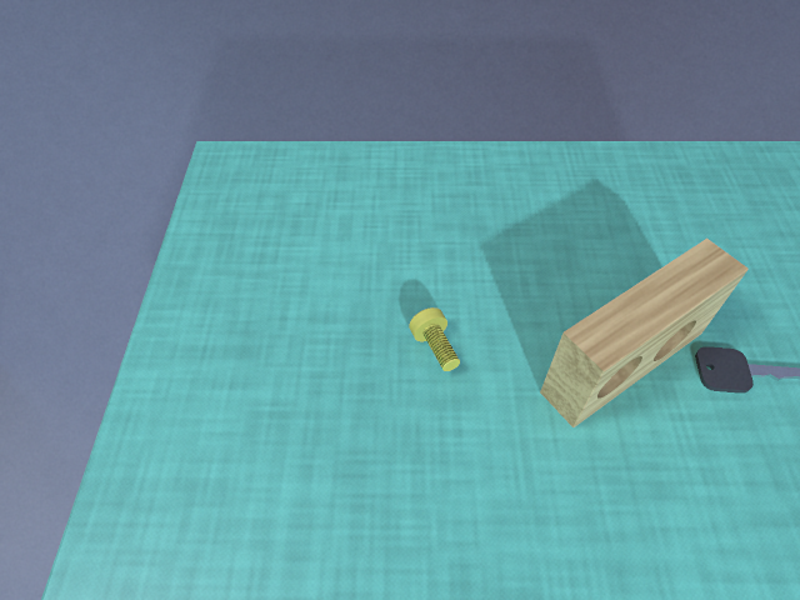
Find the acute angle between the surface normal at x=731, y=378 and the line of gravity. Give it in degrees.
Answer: 0
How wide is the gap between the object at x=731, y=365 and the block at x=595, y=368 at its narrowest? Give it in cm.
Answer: 0.6
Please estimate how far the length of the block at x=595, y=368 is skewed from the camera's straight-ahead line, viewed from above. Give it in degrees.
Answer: 56
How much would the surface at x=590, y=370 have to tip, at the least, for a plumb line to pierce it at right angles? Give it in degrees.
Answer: 90
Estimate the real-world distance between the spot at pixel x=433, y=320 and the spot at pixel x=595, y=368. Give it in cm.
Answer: 8.6
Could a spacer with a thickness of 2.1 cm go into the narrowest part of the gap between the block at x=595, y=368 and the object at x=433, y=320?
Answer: yes
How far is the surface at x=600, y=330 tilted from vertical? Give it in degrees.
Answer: 90
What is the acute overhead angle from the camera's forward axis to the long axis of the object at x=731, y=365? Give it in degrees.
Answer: 84
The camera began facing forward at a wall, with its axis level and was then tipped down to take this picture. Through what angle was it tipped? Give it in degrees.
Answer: 53
